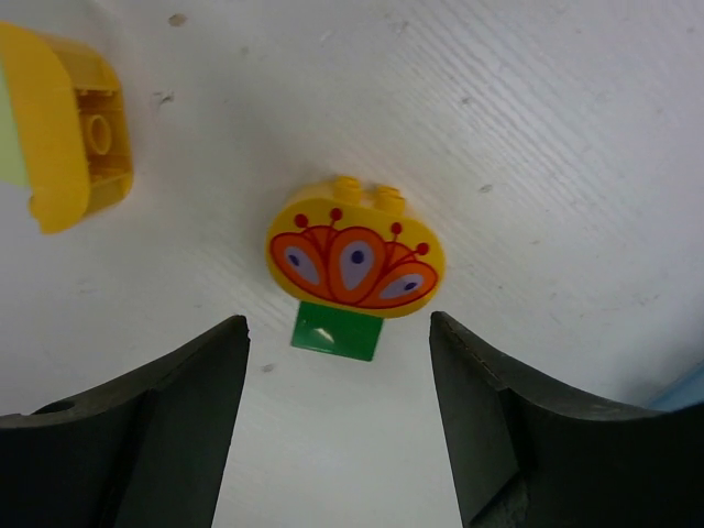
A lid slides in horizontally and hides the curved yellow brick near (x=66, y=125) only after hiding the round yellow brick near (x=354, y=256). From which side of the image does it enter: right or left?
right
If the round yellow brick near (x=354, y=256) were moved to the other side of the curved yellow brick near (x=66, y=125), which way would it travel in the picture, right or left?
left
